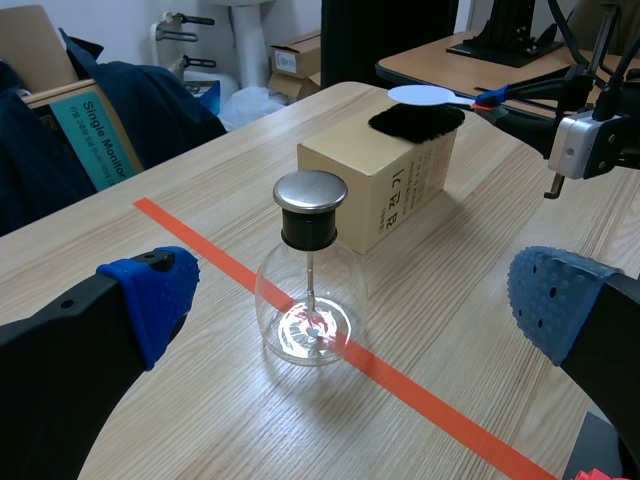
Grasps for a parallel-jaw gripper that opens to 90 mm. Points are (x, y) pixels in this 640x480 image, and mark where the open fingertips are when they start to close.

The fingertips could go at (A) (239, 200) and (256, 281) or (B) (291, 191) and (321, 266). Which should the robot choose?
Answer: B

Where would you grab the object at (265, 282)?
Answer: [[268, 236], [357, 218]]

